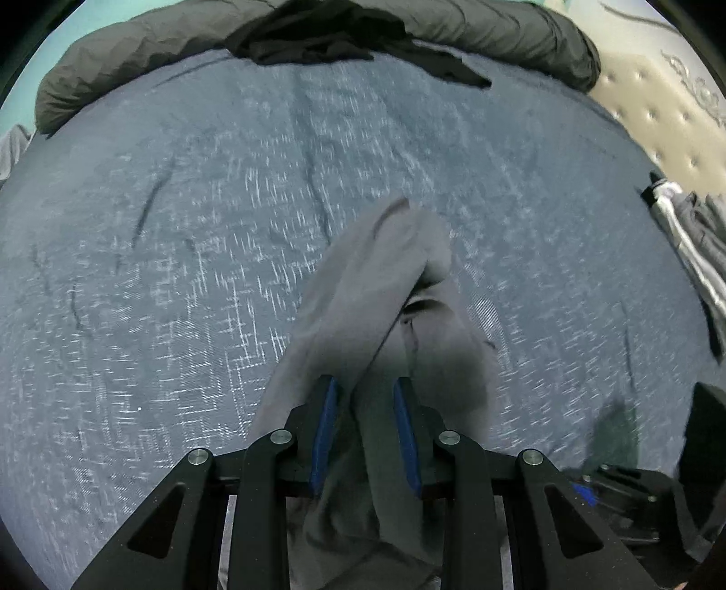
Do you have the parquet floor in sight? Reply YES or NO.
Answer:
NO
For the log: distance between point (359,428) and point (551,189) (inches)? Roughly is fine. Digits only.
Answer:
13
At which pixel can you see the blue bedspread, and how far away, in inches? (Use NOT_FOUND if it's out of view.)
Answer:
(181,272), 6 in
